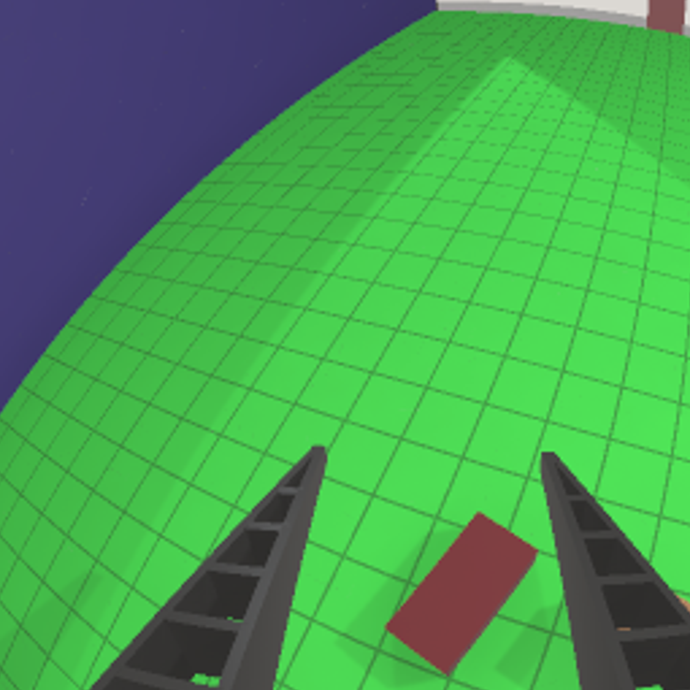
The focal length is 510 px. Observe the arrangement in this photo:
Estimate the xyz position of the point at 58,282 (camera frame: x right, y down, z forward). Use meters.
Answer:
(-0.301, -0.070, 0.478)

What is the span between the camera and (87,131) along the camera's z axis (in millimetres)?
458

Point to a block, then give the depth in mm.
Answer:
(464, 593), 218 mm

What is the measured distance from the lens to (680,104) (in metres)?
0.525

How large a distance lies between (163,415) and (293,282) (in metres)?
0.152

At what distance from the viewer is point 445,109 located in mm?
596

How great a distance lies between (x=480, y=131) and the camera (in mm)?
540

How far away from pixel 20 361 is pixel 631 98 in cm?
78.3

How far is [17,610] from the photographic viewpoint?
0.295 m

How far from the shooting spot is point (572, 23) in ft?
2.661

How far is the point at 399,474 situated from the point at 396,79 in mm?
632

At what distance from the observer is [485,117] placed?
1.843 ft

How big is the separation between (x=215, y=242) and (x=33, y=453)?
267 mm

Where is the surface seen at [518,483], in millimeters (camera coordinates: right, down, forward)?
(97, 78, 269)

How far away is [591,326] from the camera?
327mm
